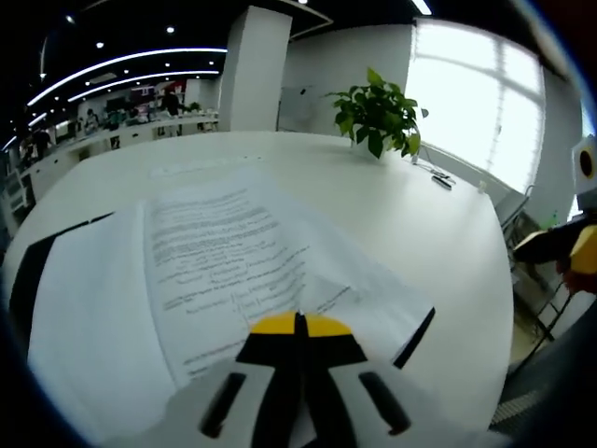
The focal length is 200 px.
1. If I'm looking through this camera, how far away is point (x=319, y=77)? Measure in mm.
2540 mm
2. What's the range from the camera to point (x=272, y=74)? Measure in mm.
2196 mm
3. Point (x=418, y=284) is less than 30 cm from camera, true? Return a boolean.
true
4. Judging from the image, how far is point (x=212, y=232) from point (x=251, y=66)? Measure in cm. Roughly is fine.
283 cm
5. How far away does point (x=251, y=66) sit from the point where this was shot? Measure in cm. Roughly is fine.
196 cm
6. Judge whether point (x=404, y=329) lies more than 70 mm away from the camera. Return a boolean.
true
